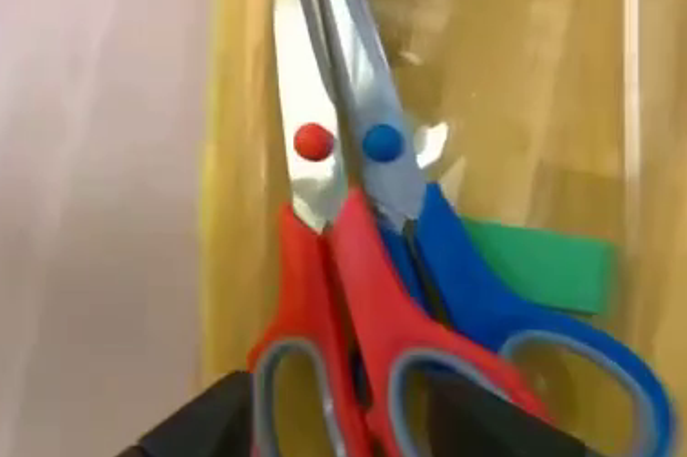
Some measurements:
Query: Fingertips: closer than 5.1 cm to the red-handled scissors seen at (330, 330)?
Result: yes
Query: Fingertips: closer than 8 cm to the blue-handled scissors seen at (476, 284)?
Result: yes
